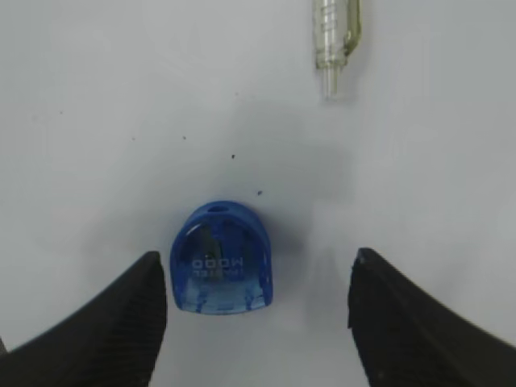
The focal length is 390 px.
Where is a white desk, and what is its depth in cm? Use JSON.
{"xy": [97, 121], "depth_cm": 14.9}
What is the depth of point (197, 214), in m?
0.142
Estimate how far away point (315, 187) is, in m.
0.152
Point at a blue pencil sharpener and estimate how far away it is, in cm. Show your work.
Position in the image: (223, 261)
Opposite edges: (218, 202), (222, 314)
Size in the image = √((222 - 218)² + (314 - 202)²) = 112 px
Actual size ≈ 4.1 cm
Depth = focal length · actual size / size in the image = 390 · 4.1 / 112 = 14.3 cm
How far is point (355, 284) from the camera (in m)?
0.113
